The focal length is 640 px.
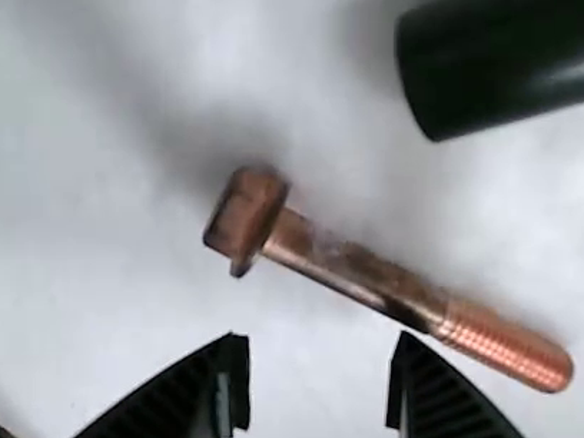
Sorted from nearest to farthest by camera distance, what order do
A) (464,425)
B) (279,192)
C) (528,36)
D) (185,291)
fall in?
(528,36)
(464,425)
(279,192)
(185,291)

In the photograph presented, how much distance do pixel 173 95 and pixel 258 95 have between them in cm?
1.6

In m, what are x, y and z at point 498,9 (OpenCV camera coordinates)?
(0.025, -0.025, 0.080)

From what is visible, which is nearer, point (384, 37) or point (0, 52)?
point (384, 37)

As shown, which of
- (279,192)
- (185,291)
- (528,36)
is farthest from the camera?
(185,291)

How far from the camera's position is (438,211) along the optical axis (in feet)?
0.390

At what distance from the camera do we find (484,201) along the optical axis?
115 millimetres

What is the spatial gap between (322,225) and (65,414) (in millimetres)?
125

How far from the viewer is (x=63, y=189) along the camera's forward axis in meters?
0.141

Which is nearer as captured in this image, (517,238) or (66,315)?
(517,238)

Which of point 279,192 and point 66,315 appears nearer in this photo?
point 279,192

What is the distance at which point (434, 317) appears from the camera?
123 mm

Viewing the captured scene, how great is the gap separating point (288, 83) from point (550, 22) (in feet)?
0.149

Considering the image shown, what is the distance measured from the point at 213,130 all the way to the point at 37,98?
0.037 metres

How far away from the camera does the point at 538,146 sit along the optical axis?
106mm

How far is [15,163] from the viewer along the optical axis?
14.0 centimetres

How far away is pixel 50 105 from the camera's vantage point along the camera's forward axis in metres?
0.128

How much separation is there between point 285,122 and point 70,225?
2.43 inches

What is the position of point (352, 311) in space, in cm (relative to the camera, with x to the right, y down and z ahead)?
(1.3, 2.0, 14.0)

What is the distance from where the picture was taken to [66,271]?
0.520 ft

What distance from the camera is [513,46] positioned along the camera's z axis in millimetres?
80

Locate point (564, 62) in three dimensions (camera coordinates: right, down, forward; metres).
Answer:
(0.032, -0.019, 0.079)

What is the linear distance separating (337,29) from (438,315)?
0.056 m
